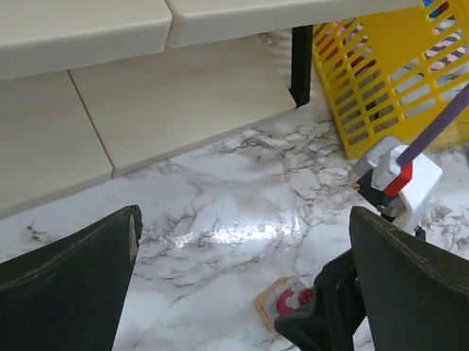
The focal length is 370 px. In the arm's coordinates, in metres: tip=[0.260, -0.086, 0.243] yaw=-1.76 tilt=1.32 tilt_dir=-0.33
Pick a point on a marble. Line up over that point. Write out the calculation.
Marble: at (245, 211)
Spot straight below the gripper: (138, 279)
Gap right in the picture ≈ 0.105 m
Gap up in the picture ≈ 0.078 m
Picture right, in the arm's axes = (cos(yaw), sin(yaw)) = (cos(-1.76), sin(-1.76)) = (-0.188, -0.982)
Picture up, in the arm's axes = (-sin(yaw), cos(yaw)) = (0.982, -0.188)
Move = gap right · picture right + gap up · picture up = 0.105 · (-0.188, -0.982) + 0.078 · (0.982, -0.188) = (0.057, -0.118) m
New position = tip + move = (0.260, -0.086) + (0.057, -0.118) = (0.317, -0.204) m
Length of the move = √(0.057² + (-0.118)²) = 0.131 m
Already lined up (within 0.02 m)? 0.131 ≥ 0.02, so no
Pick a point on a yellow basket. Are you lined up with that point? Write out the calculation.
Yellow basket: at (391, 68)
Spot straight below the gripper: (138, 279)
Gap right in the picture ≈ 0.219 m
Gap up in the picture ≈ 0.219 m
Picture right, in the arm's axes = (cos(yaw), sin(yaw)) = (cos(-1.76), sin(-1.76)) = (-0.188, -0.982)
Picture up, in the arm's axes = (-sin(yaw), cos(yaw)) = (0.982, -0.188)
Move = gap right · picture right + gap up · picture up = 0.219 · (-0.188, -0.982) + 0.219 · (0.982, -0.188) = (0.174, -0.256) m
New position = tip + move = (0.260, -0.086) + (0.174, -0.256) = (0.434, -0.342) m
Length of the move = √(0.174² + (-0.256)²) = 0.310 m
Lined up (within 0.02 m)? 0.310 ≥ 0.02, so no
